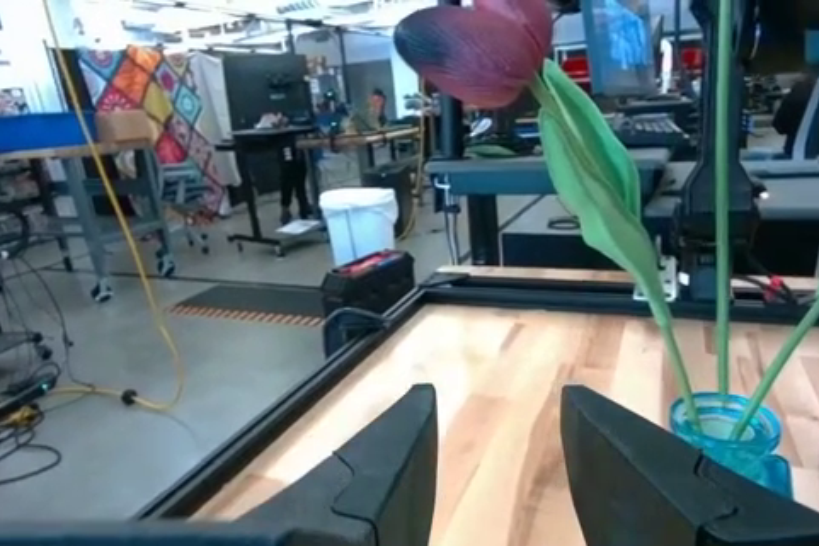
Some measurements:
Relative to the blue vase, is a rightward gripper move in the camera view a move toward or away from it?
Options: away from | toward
toward
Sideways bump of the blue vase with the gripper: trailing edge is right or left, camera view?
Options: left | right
left
